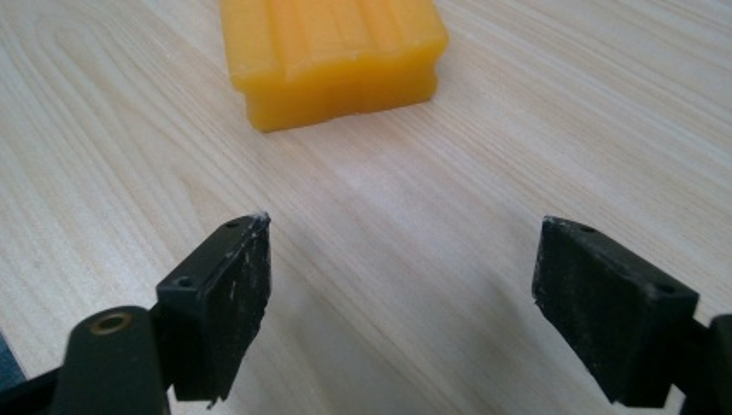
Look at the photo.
Query: Compared with the spot at pixel (441,308), is the spot at pixel (173,121) closer to the camera? (Y/N)
Result: N
Query: Compared with the spot at pixel (318,317), is the spot at pixel (549,149) closer to the camera? (Y/N)
Result: N
Query: So how far is the spot at pixel (173,121) from the spot at pixel (568,211)? Report lengths in cm. Reply in plain English.
Result: roughly 15.0 cm
Query: I'd like the distance from the camera to the spot at pixel (568,211). Report lengths in cm. Reply in plain English.
Result: Its depth is about 13.0 cm.
